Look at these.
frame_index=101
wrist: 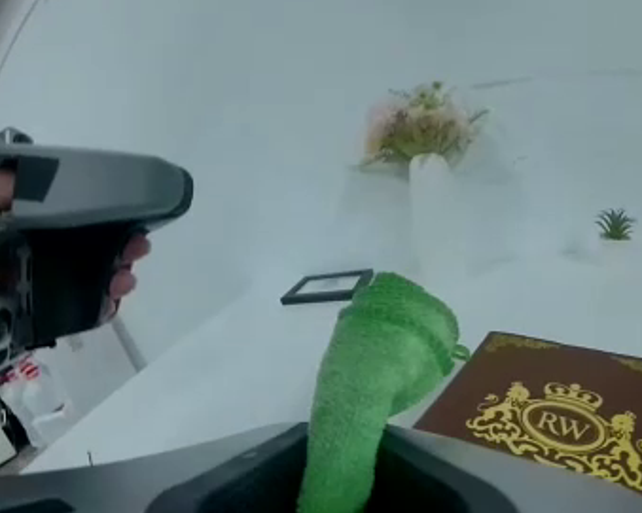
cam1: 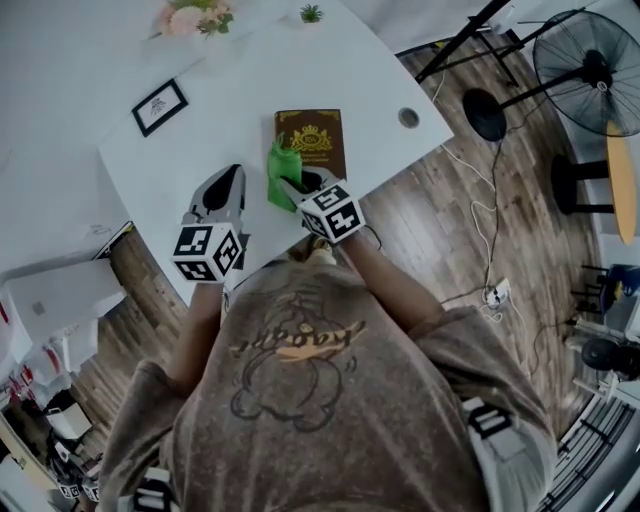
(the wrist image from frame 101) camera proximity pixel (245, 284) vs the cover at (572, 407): the cover at (572, 407)
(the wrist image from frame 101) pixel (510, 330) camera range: 28.1 cm
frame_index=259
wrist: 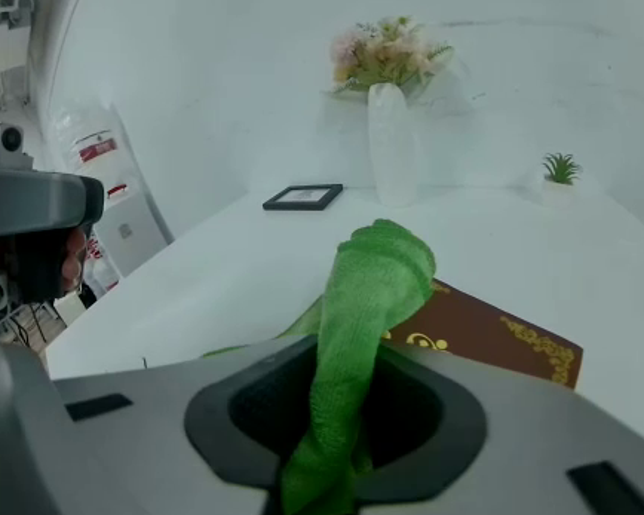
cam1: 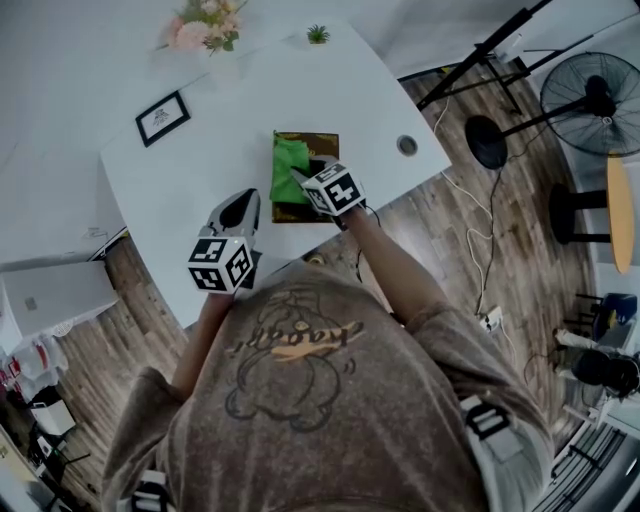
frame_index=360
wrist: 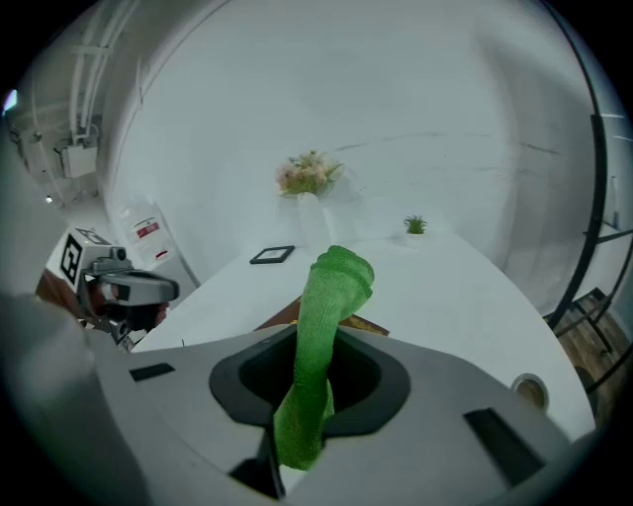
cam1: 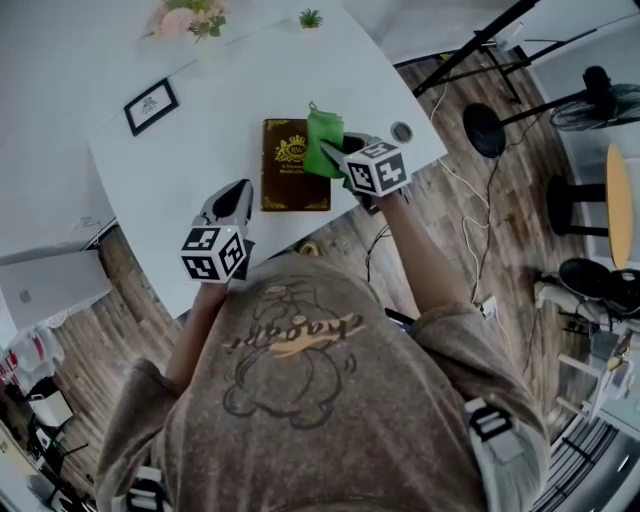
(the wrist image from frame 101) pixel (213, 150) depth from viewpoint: 62.0 cm
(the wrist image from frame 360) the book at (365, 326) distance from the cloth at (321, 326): 12.2 cm
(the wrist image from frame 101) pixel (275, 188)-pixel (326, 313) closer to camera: pixel (326, 313)
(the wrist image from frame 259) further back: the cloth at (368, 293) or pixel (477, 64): pixel (477, 64)
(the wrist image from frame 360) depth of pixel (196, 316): 33.7 cm
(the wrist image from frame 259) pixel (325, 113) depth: 41.8 cm
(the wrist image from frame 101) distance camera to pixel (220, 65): 55.3 cm
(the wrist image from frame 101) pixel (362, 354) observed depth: 8.3 cm
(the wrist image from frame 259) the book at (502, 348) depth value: 10.4 cm
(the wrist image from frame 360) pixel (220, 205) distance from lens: 61.8 cm
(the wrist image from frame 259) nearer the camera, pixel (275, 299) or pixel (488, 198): pixel (275, 299)
